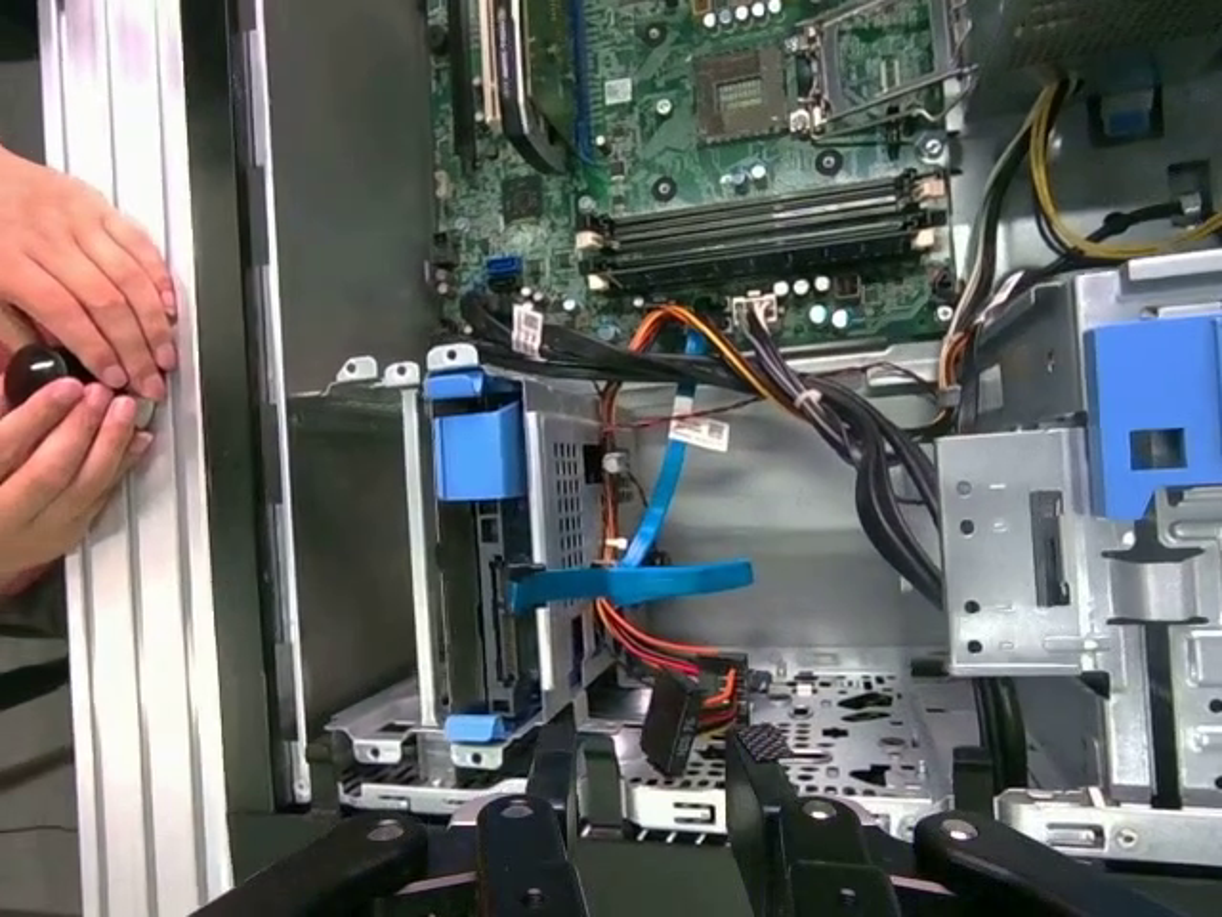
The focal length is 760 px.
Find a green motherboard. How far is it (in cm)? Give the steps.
Location: (707, 109)
Edge pixels: (436, 173), (942, 173)
Size in pixels = 942 - 436 = 506 px
Actual size ~ 24.1 cm
Distance from the camera = focal length * actual size / size in pixels = 760 * 24.1 / 506 = 36.2 cm
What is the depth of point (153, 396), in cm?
45.7
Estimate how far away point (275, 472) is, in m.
0.241
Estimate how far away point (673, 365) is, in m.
0.301
